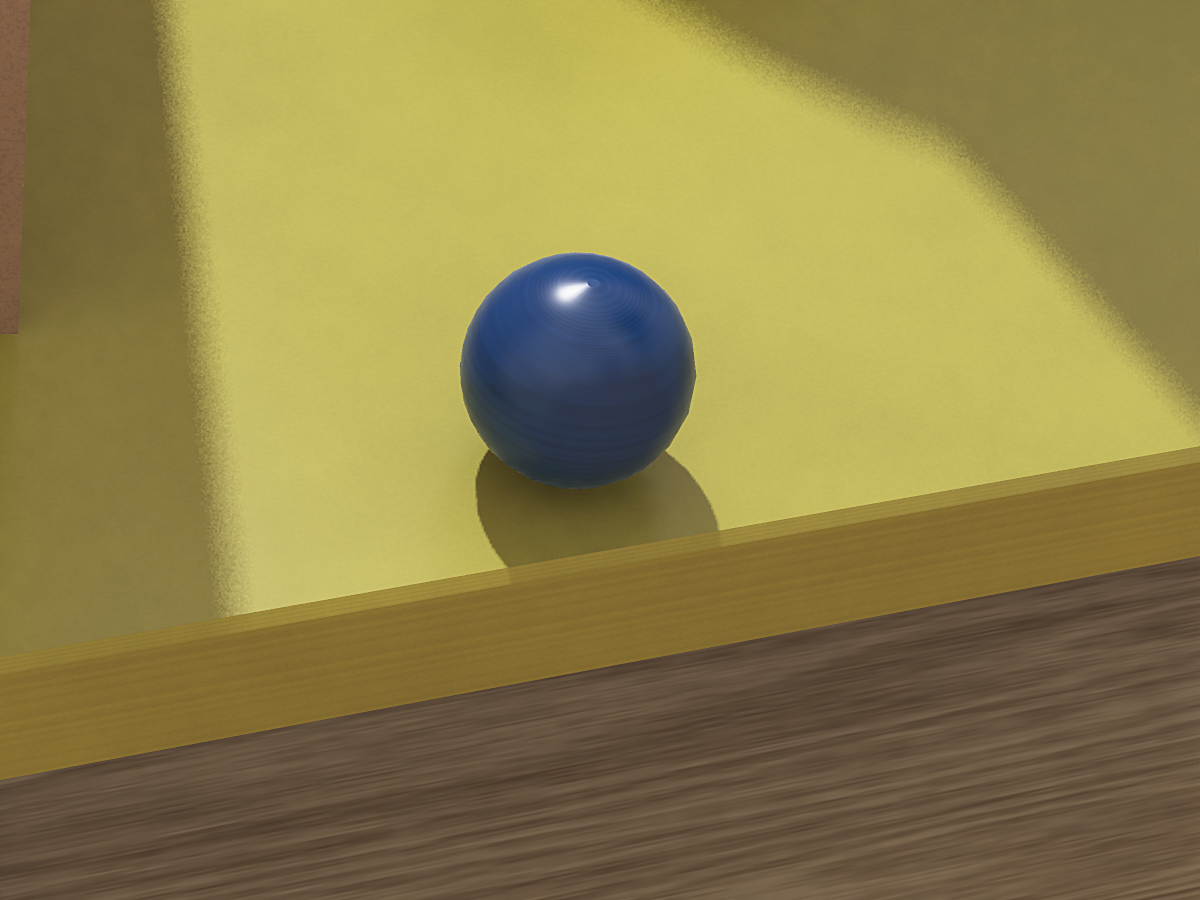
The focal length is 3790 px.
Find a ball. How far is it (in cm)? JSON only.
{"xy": [577, 370], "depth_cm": 62.0}
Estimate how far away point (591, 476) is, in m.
0.631
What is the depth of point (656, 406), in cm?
62.6
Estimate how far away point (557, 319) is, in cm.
62.2
